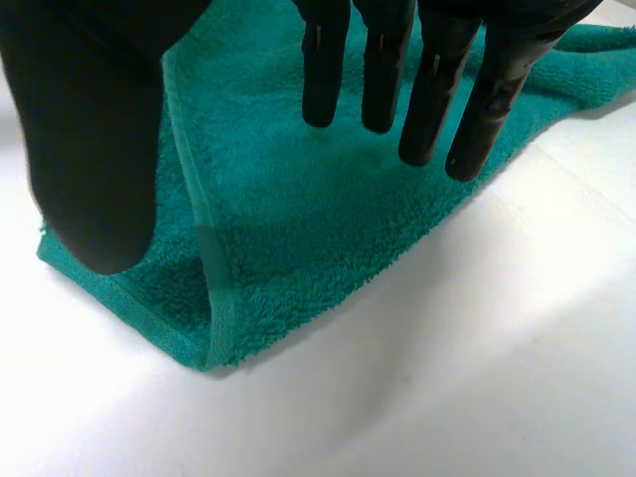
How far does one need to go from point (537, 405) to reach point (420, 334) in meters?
0.045

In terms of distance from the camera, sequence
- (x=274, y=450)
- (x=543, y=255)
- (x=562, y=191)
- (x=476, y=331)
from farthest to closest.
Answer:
(x=562, y=191)
(x=543, y=255)
(x=476, y=331)
(x=274, y=450)

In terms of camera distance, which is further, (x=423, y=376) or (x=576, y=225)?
(x=576, y=225)

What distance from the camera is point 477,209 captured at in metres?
0.191

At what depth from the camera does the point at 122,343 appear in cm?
14.4

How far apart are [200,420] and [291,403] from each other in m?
0.031

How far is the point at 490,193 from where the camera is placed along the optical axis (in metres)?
0.201

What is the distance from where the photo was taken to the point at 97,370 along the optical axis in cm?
13.8

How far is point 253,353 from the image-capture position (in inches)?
5.49

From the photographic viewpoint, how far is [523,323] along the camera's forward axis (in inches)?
6.07

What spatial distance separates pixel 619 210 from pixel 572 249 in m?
0.060

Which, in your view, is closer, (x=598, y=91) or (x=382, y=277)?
(x=382, y=277)

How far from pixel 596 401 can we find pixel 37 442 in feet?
0.622

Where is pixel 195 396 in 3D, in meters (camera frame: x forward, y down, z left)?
(0.134, 0.055, 0.041)

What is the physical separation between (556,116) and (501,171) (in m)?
0.092

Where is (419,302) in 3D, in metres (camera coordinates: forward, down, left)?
(0.155, 0.027, -0.042)

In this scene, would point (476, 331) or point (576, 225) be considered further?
point (576, 225)

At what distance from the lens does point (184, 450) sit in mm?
125

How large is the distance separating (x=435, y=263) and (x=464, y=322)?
28 millimetres

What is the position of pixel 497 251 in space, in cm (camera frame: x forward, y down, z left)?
(17.6, 0.7, -8.3)

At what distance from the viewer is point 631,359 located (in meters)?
0.151

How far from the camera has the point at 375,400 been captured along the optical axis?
0.133 metres

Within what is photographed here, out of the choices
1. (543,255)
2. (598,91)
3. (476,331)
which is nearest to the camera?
(476,331)
